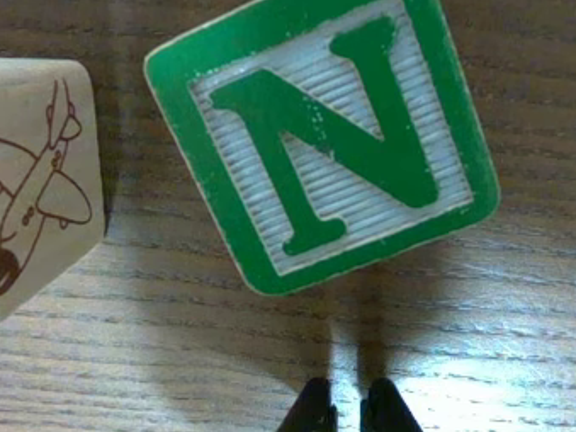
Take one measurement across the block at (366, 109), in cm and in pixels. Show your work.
True size: about 3.0 cm
Opposite edges: (197, 183), (461, 69)
Apparent size = sqrt((461 - 197)^2 + (183 - 69)^2) = 288 px
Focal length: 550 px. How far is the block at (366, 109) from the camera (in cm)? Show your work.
Distance from the camera = focal length * true size / apparent size = 550 * 3.0 / 288 = 5.7 cm
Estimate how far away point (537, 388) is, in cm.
10.0
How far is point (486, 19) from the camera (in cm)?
8.2
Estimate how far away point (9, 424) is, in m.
0.11
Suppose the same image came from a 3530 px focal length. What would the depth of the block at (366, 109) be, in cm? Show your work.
Distance from the camera = focal length * true size / apparent size = 3530 * 3.0 / 288 = 36.8 cm
